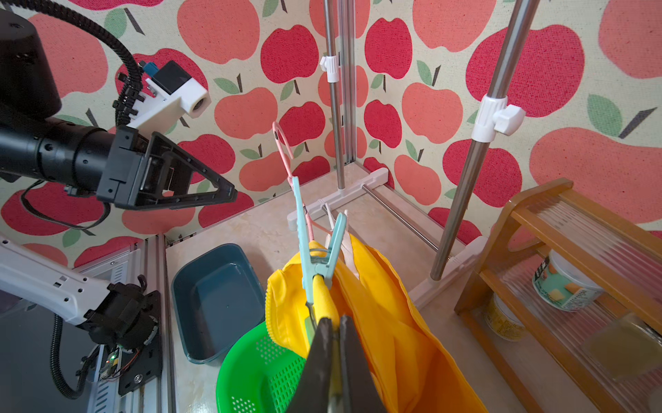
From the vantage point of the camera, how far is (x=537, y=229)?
281mm

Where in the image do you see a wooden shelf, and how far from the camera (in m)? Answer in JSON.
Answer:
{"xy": [537, 250], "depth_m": 0.412}

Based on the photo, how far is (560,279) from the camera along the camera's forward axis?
32.3cm

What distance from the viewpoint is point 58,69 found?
0.46 m

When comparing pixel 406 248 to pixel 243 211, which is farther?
pixel 243 211

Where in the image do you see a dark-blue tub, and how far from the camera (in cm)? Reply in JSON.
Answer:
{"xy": [214, 297], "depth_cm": 57.6}

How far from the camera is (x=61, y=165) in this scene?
192 mm

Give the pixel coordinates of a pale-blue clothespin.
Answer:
(314, 250)

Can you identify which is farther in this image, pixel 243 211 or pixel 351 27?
pixel 243 211

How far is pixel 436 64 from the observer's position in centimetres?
54.3

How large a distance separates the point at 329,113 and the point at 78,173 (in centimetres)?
71.1

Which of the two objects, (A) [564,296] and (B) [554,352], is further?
(A) [564,296]

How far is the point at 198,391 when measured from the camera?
0.44m

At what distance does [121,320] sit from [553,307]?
723mm

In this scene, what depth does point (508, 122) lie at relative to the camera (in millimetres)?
256

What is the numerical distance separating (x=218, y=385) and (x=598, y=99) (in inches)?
28.06

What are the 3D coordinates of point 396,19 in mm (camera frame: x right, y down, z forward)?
(161, -424, 584)

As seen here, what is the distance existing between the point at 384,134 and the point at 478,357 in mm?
600

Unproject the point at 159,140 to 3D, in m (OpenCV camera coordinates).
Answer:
(-0.148, -0.047, 0.198)

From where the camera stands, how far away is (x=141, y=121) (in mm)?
215
